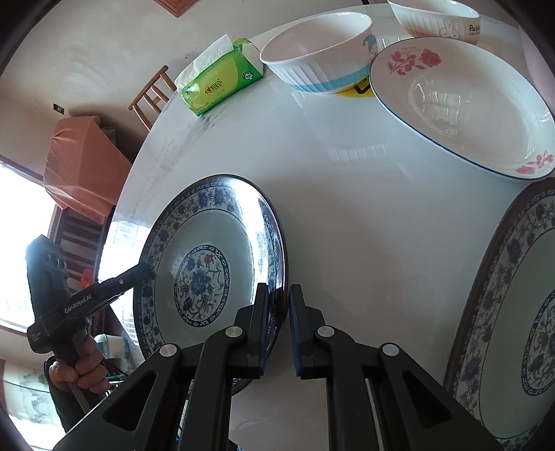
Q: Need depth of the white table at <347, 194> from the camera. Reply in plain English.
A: Approximately 140 millimetres.
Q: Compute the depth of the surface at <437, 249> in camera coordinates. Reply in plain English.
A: I'd estimate 99 millimetres.
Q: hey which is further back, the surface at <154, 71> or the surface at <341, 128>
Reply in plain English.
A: My answer is the surface at <154, 71>.
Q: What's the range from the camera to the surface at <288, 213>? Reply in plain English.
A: 161 millimetres.
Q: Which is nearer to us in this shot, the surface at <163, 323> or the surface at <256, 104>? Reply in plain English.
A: The nearer one is the surface at <163, 323>.
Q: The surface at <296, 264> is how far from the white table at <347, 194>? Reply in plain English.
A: That's roughly 59 millimetres.
